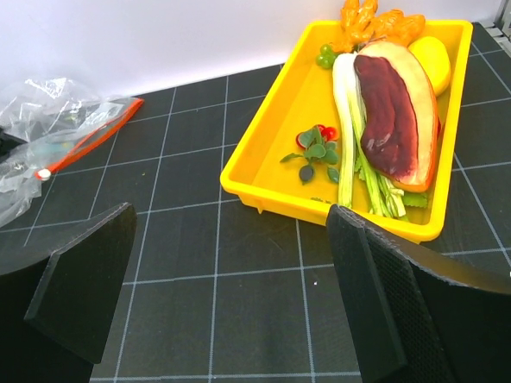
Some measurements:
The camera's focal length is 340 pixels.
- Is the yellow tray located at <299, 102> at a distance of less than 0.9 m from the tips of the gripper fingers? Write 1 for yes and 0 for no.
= 1
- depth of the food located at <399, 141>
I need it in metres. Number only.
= 0.385
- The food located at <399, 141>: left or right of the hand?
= right
